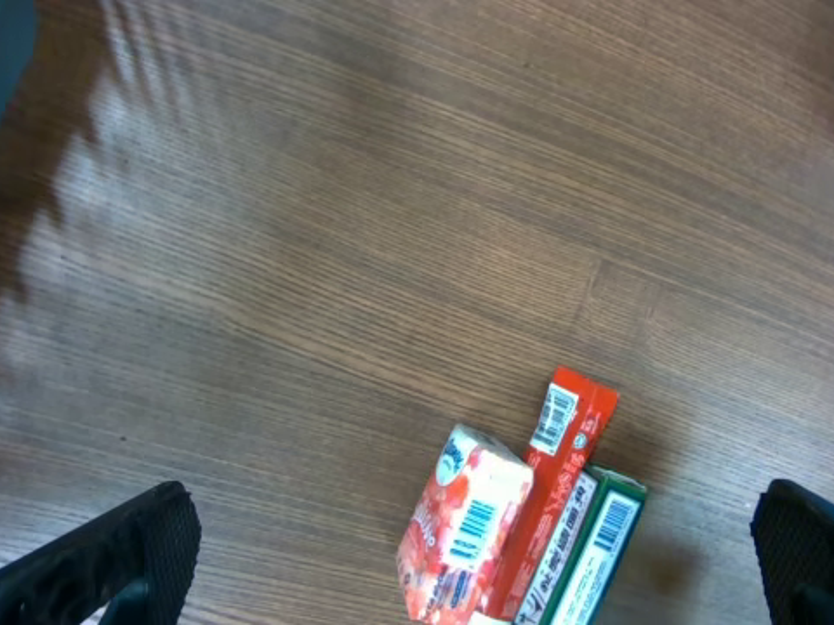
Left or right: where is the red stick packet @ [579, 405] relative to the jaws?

Going by the photo, right.

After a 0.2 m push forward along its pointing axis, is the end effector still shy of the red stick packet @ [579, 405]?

no

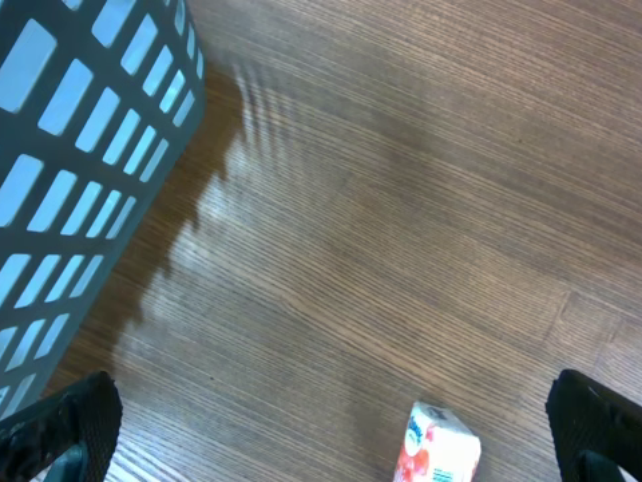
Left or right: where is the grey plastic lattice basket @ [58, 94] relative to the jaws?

Going by the photo, left.

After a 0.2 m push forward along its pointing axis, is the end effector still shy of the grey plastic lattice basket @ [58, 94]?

no

